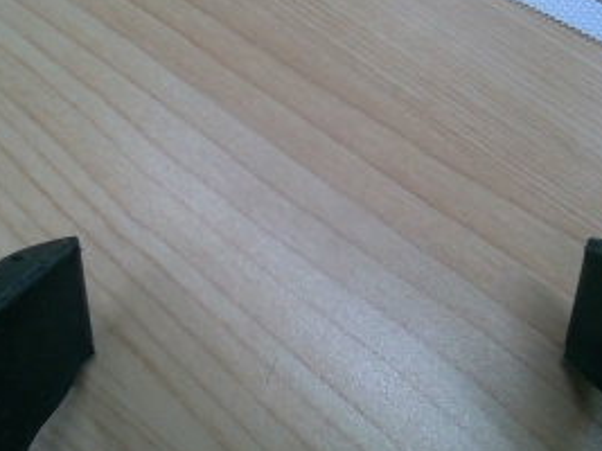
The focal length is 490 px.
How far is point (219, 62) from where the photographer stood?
0.424 feet

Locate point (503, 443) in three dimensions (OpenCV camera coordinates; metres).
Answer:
(0.037, 0.040, 0.091)

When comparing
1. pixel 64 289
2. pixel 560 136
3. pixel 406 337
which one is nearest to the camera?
pixel 64 289

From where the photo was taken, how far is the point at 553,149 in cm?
12.0

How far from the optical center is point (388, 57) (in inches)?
5.18

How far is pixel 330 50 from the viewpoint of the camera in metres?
0.132

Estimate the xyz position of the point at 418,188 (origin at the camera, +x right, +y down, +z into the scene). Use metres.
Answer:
(0.027, -0.009, 0.114)

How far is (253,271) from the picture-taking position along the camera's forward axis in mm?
104

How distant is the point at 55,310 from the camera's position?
0.239 feet

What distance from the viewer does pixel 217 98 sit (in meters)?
0.124

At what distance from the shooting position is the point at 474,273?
10.5cm

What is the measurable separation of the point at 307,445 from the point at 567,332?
2.23 inches

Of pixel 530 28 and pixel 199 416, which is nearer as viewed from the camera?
pixel 199 416

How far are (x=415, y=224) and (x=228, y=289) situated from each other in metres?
0.043

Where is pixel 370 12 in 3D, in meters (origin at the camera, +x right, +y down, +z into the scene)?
(0.020, -0.060, 0.139)

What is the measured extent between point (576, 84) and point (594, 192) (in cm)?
3.2

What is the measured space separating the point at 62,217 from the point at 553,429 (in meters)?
0.109

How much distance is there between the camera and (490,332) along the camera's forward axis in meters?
0.100

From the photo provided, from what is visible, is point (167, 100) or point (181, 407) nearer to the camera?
point (181, 407)

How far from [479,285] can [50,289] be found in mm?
82

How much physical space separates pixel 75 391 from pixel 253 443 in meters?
0.036

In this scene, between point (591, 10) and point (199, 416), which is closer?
point (199, 416)

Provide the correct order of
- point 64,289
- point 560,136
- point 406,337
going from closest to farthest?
point 64,289 < point 406,337 < point 560,136
